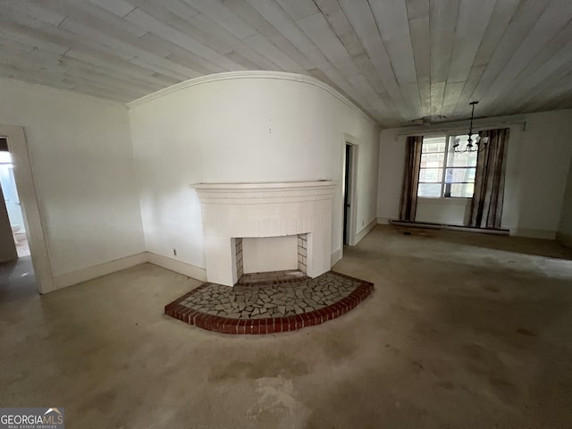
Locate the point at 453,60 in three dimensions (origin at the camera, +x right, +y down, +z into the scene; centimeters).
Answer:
(174, -160, 231)

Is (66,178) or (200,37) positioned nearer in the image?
(200,37)

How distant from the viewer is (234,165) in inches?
103

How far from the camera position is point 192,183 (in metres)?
2.88

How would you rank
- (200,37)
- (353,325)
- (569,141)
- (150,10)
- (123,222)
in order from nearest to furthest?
(150,10), (200,37), (353,325), (123,222), (569,141)

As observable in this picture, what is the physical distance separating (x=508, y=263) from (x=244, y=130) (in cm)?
450

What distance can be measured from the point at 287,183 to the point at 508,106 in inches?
184

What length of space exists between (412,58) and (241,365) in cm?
322

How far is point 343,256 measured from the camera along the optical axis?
153 inches

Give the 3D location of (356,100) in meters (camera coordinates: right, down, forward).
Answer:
(1.13, -1.83, 3.58)

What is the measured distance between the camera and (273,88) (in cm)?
251

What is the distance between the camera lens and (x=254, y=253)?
3.06 m

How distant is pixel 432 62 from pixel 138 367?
3.89 meters

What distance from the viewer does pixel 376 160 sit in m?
5.79

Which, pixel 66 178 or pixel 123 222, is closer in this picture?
pixel 66 178

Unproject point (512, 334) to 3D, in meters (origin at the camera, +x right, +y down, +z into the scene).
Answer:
(2.03, 1.08, 2.00)

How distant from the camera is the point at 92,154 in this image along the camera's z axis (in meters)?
3.16

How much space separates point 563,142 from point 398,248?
3.90 metres

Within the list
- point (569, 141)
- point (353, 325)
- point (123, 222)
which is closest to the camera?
point (353, 325)

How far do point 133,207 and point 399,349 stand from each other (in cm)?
406

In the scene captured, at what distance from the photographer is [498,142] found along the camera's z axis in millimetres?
4883

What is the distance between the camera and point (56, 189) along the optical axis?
2889 millimetres

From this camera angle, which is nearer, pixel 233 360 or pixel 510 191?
pixel 233 360
